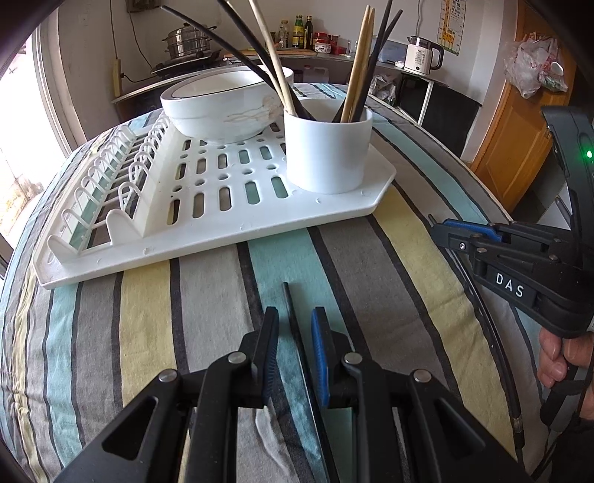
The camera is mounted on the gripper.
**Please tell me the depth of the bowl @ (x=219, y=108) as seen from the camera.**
166 mm

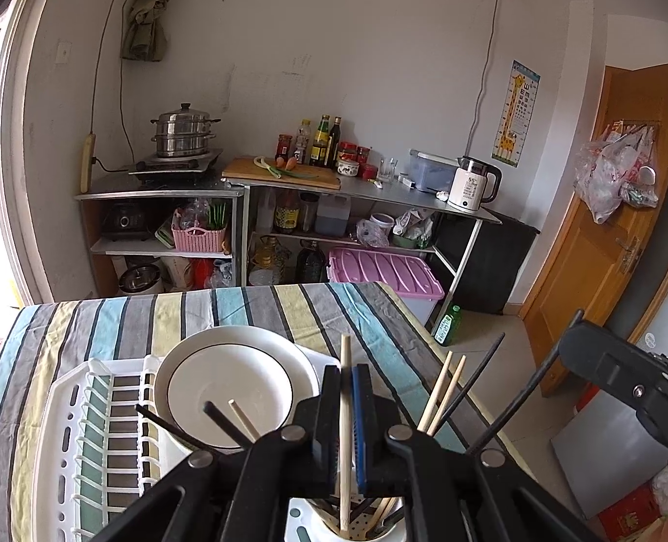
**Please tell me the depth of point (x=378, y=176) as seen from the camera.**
1406 mm

